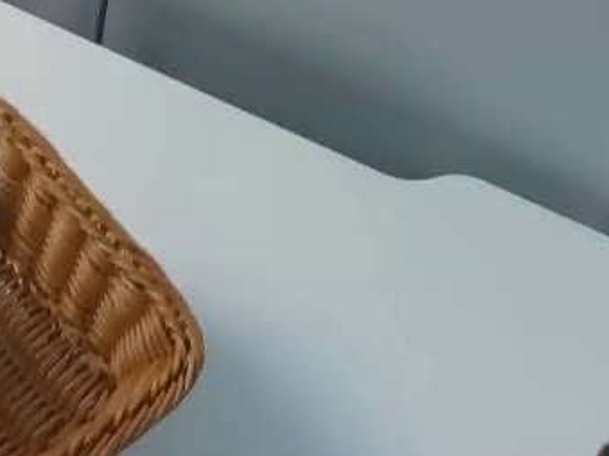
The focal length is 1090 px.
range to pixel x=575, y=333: 69.0cm.
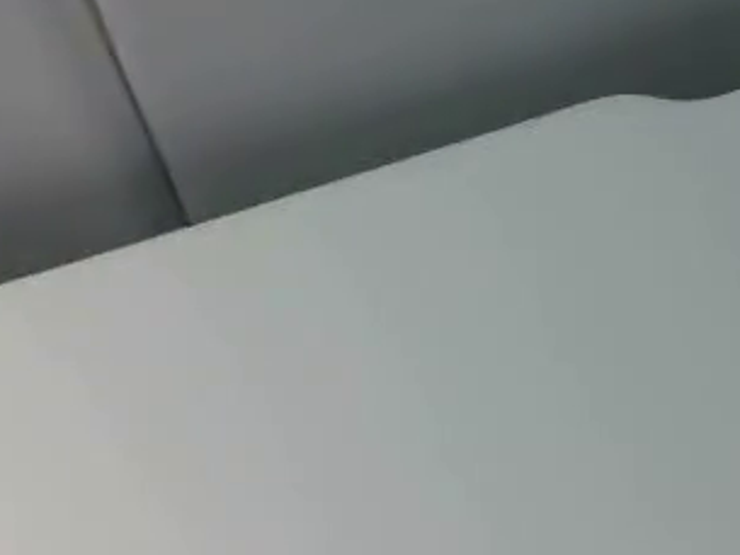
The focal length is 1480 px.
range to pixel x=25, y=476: 70.5cm.
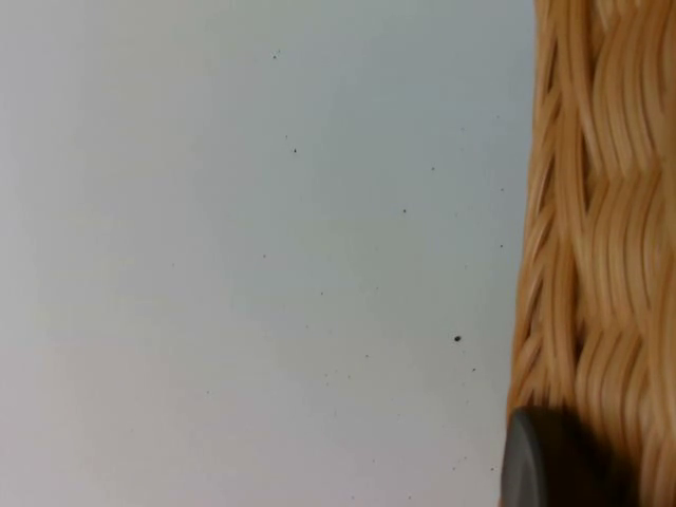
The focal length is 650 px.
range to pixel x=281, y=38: 27.4cm.
